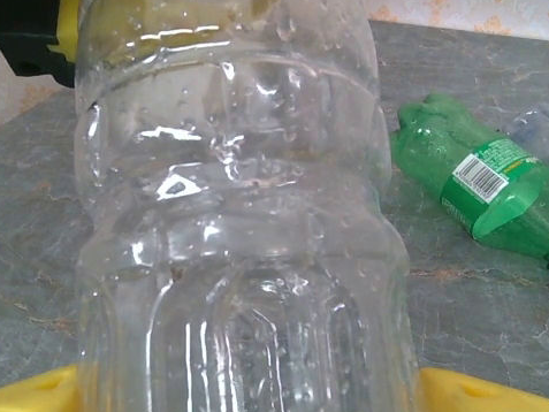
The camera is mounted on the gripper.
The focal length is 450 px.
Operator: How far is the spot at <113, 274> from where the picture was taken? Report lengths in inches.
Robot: 2.8 in.
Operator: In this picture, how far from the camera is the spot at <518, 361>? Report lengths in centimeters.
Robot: 24.5 cm.
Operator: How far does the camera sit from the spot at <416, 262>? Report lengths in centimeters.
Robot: 30.3 cm.
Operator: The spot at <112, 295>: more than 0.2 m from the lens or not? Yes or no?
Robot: No.
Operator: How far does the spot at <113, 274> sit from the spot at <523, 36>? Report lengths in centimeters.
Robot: 59.8 cm.
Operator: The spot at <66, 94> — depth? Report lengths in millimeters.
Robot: 584 mm.
